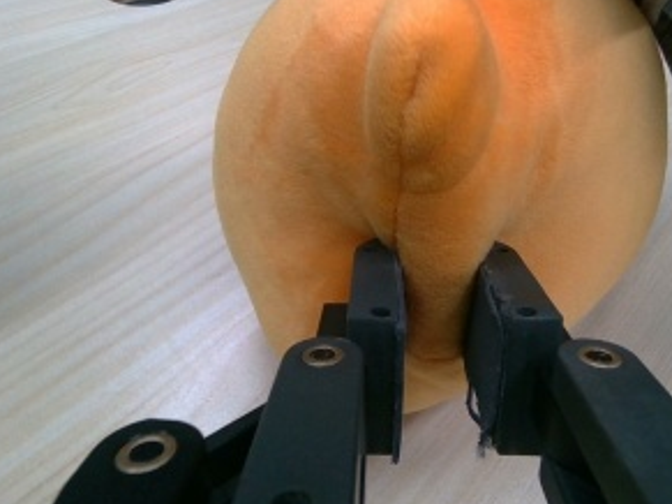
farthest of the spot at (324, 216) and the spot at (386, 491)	the spot at (386, 491)
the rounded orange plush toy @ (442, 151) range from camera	79 millimeters
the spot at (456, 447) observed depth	152 millimeters
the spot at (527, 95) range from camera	84 millimeters
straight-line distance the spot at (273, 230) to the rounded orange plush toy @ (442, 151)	41 millimeters
